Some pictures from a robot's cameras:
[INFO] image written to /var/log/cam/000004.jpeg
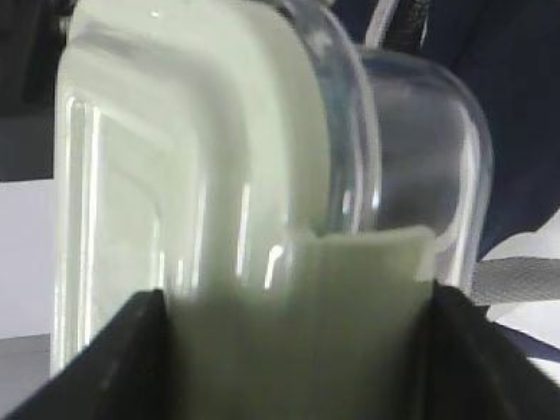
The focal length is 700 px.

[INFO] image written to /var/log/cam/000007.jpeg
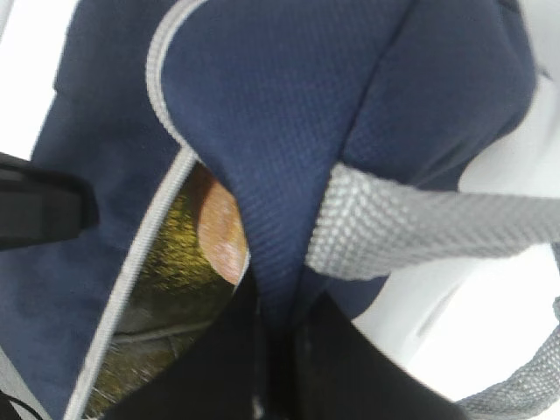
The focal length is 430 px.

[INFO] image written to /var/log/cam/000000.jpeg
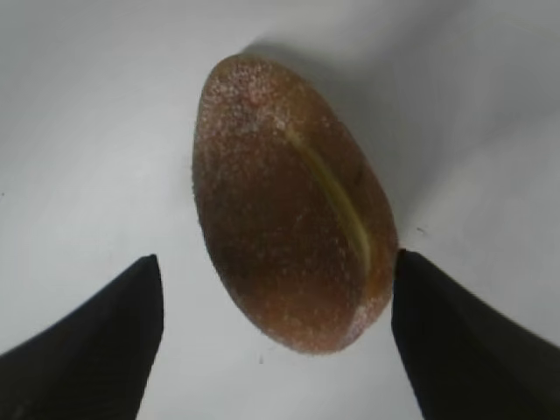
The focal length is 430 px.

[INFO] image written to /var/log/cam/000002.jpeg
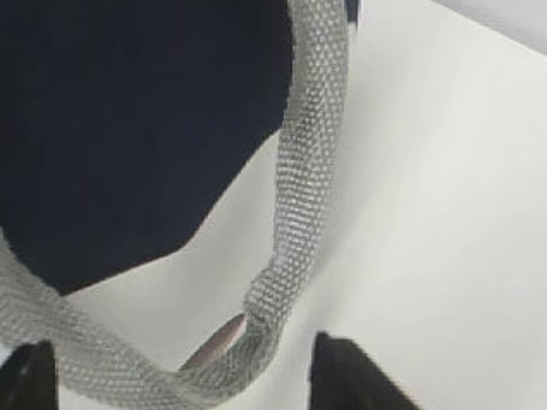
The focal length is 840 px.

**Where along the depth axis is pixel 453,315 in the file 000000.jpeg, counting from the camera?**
8.6 centimeters

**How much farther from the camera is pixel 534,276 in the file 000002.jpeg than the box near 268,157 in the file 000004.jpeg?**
26.2 centimeters

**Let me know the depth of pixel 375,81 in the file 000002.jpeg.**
41.8 centimeters

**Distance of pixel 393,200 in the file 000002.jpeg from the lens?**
37.6 centimeters

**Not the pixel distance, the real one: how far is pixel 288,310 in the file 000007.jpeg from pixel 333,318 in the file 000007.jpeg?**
0.9 centimeters

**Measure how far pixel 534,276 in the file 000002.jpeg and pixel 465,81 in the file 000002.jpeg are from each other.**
11.0 centimeters

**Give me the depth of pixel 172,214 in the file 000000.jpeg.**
20.7 centimeters

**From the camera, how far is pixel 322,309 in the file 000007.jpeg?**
8.8 centimeters

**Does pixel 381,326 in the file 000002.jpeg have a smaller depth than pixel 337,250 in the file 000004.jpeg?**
no

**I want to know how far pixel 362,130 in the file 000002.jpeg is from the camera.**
39.9 centimeters

